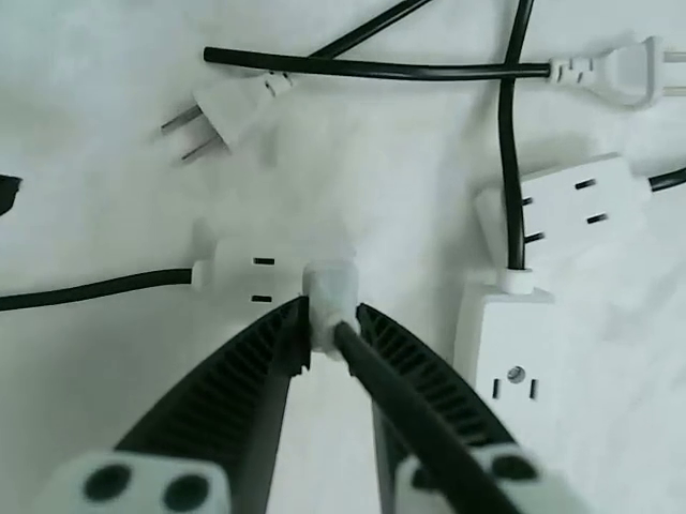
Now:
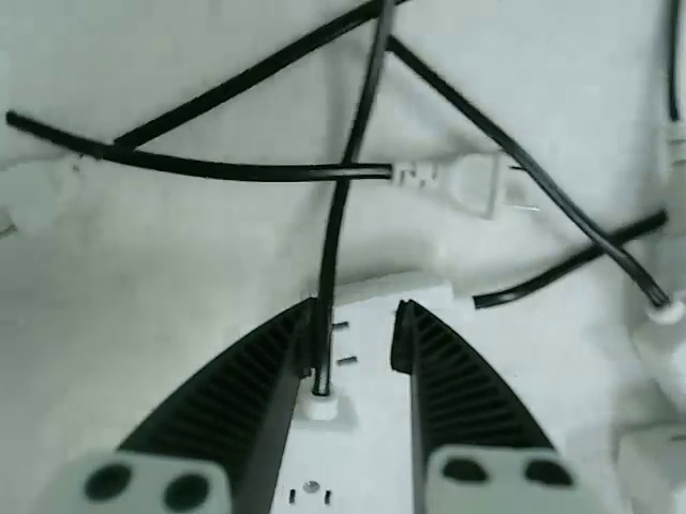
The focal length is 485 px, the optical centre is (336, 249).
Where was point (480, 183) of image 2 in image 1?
[637, 70]
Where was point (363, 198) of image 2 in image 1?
[523, 99]
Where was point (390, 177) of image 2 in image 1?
[549, 74]
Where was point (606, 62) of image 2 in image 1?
out of view
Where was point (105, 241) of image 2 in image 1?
[291, 149]
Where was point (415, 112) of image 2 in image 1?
[562, 21]
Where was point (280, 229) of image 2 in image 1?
[447, 132]
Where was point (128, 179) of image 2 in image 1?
[311, 93]
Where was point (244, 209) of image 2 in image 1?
[414, 115]
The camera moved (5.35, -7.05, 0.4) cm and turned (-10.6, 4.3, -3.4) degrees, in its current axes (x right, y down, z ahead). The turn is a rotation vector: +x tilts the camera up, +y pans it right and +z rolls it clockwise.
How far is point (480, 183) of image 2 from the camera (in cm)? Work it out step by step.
Same point in image 1: (637, 70)
Lens distortion: small
With the camera's turn undone = (637, 70) rotated by (10.6, -4.3, 3.4) degrees = (625, -11)
Shift in y = -11 - 183 = -194 px
Pixels from centre = -11 - 249 = -260 px
Depth = (focal length · move down - pixels from centre · move ahead) / shift = (485 · (-7.05) - (-260) · 0.4) / (-194) = (-3419.25 - (-104)) / (-194) = -3315.25 / (-194) = 17.1 cm
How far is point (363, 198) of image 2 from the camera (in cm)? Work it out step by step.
Same point in image 1: (523, 99)
Lens distortion: small
With the camera's turn undone = (523, 99) rotated by (10.6, -4.3, 3.4) degrees = (506, 11)
Shift in y = 11 - 198 = -187 px
Pixels from centre = 11 - 249 = -238 px
Depth = (focal length · move down - pixels from centre · move ahead) / shift = (485 · (-7.05) - (-238) · 0.4) / (-187) = (-3419.25 - (-95.2)) / (-187) = -3324.05 / (-187) = 17.8 cm
